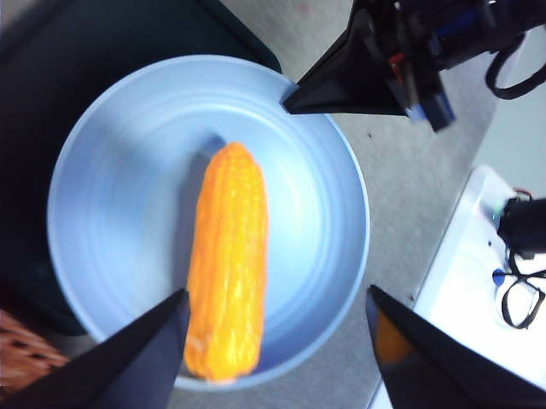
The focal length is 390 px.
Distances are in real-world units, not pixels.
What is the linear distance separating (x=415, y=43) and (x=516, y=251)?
347 millimetres

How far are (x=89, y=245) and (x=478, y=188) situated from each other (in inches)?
15.92

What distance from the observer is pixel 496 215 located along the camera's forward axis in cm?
45.2

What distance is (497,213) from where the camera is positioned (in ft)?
1.488

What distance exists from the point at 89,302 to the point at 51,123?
130 mm

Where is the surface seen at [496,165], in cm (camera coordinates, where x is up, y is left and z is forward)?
(4.7, -25.8, 46.4)

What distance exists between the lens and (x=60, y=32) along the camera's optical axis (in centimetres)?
27.2

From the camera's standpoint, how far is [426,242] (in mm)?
402

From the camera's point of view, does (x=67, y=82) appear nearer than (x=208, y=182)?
No

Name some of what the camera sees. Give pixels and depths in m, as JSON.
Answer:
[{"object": "plate", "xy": [119, 170], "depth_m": 0.247}, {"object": "corn", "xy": [226, 273], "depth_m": 0.216}]

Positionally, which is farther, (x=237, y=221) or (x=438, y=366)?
(x=237, y=221)

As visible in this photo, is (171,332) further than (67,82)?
No

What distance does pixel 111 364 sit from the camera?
0.261 ft

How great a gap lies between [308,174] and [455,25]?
5.31 inches

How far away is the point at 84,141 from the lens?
0.728 feet

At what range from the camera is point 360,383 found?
1.144 ft

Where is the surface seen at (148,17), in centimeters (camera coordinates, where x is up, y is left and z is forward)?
(14.4, 10.0, 29.9)

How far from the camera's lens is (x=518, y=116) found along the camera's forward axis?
1.622 ft
